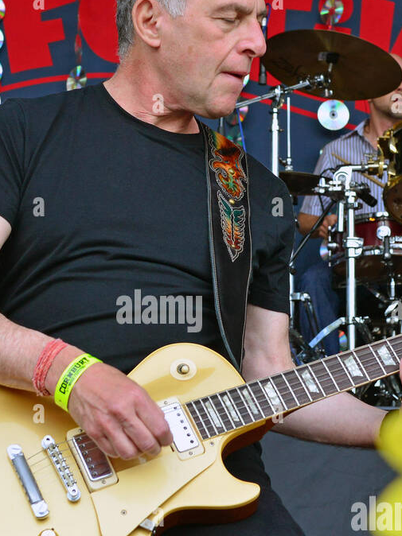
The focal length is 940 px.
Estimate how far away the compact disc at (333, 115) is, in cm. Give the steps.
Edge pixels: (316, 115), (350, 115)
True size: about 17.0 cm
Size in the image = 350 - 316 = 34 px
Depth = focal length * true size / size in the image = 940 * 17.0 / 34 = 470.0 cm
